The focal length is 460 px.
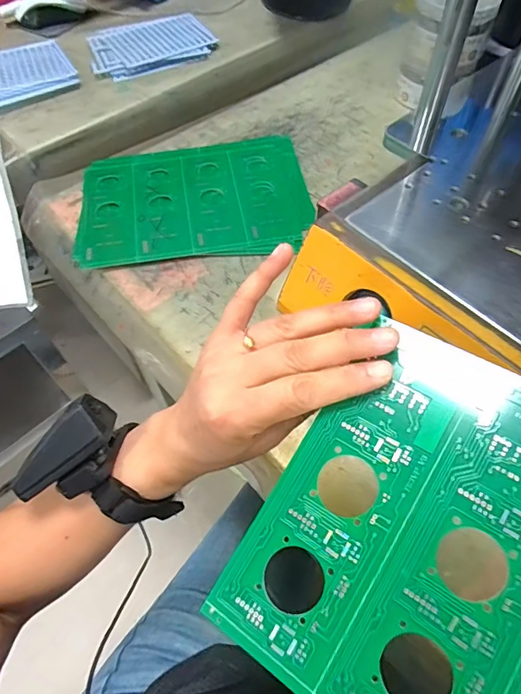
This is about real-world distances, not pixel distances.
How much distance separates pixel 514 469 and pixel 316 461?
88mm

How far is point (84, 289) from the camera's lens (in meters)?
0.508

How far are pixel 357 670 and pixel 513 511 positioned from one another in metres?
0.094

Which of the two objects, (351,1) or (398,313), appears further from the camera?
(351,1)

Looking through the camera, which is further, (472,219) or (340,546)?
(472,219)

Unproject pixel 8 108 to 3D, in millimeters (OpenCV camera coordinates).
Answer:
(-365, -346, 667)

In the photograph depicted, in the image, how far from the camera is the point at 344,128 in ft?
2.065

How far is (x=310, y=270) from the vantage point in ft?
1.351

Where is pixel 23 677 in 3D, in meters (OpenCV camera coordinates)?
(-0.417, 0.582, 0.811)

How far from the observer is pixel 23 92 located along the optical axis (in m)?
0.683

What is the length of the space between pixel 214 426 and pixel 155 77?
68.2 centimetres

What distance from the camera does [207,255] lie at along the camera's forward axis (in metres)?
0.495

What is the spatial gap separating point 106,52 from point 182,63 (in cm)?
12.6

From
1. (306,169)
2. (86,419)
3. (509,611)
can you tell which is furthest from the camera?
(306,169)

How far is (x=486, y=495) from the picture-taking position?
0.203 metres

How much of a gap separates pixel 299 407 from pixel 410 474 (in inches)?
2.36

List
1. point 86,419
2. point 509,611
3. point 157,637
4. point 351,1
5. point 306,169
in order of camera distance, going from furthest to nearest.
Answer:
point 351,1 > point 306,169 > point 157,637 > point 86,419 > point 509,611

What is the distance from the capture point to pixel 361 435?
225 millimetres

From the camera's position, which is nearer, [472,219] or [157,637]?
[472,219]

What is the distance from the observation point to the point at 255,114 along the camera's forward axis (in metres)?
0.654

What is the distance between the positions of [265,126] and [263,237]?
0.771ft

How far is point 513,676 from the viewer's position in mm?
179

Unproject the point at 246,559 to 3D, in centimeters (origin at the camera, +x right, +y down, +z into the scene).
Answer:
(-0.6, 10.1, 21.8)
